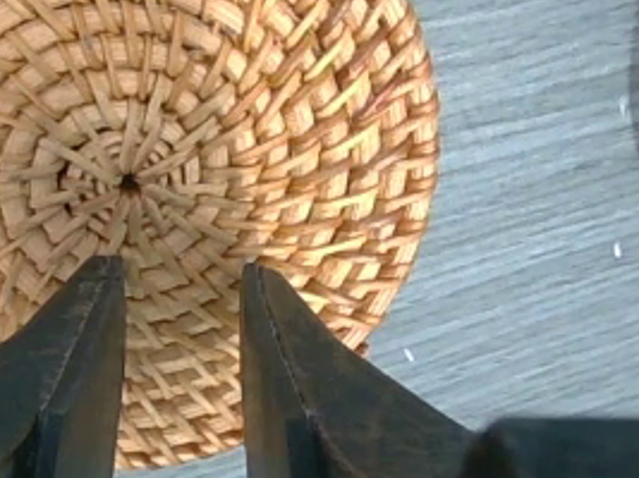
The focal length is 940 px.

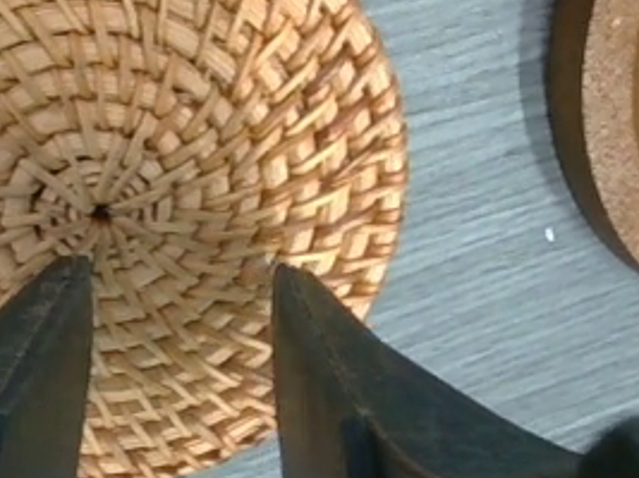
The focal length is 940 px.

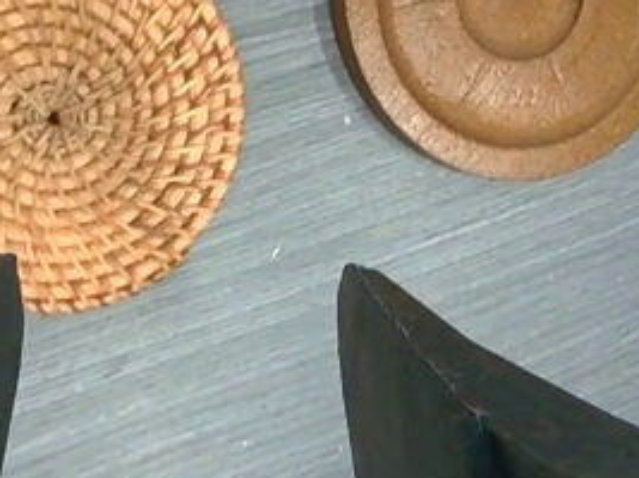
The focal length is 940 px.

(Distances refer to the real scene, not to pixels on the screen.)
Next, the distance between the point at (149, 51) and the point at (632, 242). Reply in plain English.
Roughly 16.3 centimetres in a straight line.

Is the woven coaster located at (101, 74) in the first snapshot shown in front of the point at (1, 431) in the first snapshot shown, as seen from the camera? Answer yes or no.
no

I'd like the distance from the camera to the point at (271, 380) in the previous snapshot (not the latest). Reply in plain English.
15.6 centimetres.

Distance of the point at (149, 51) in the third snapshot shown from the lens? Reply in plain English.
Somewhere near 24.3 centimetres.

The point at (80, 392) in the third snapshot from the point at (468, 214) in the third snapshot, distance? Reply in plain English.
Straight line: 12.5 centimetres.

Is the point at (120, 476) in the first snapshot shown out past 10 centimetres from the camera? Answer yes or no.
yes

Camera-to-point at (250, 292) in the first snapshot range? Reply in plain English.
Roughly 12.8 centimetres from the viewpoint.

